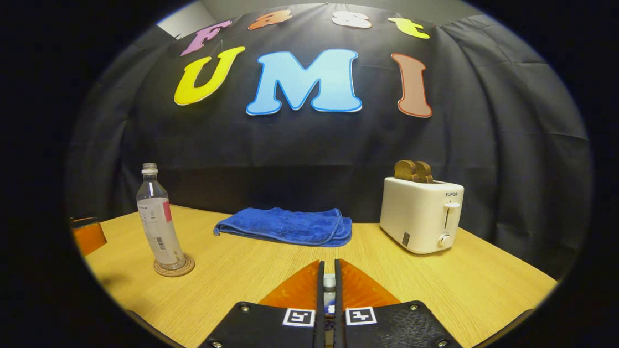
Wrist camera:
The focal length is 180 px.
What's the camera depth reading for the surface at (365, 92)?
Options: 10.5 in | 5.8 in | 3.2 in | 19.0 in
19.0 in
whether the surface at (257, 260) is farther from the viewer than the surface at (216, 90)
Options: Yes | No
No
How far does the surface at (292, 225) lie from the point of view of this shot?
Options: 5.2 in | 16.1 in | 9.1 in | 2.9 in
16.1 in
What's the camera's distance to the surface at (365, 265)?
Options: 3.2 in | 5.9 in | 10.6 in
10.6 in
